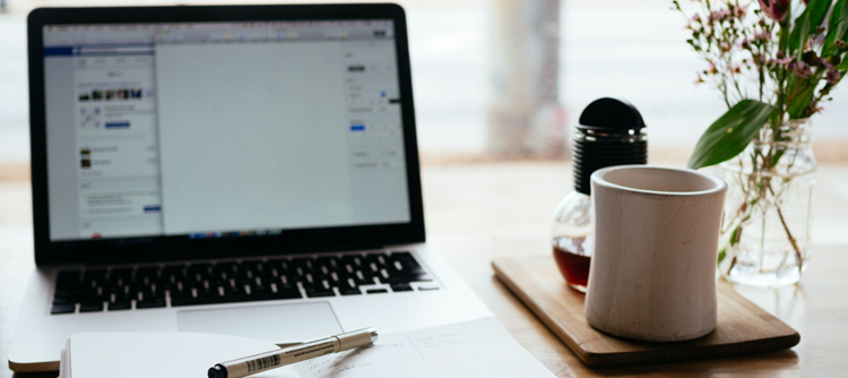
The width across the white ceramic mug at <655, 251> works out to 7.7 centimeters.
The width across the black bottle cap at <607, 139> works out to 5.6 centimeters.
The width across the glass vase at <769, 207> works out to 6.5 centimeters.
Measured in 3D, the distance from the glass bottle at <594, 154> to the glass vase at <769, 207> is 14.6 centimeters.
